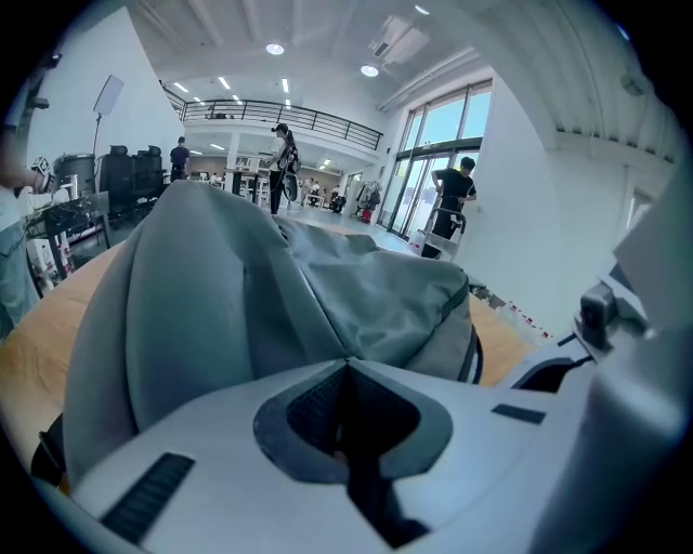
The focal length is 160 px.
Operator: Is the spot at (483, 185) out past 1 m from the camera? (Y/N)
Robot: Y
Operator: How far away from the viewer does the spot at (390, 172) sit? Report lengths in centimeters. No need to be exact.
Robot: 496 cm
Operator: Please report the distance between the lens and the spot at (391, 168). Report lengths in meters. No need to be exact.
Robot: 4.89 m
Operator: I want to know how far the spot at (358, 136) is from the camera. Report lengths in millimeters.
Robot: 4816 mm
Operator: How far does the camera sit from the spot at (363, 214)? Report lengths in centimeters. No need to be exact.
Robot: 578 cm
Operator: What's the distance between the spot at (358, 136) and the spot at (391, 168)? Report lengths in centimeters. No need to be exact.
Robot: 174 cm
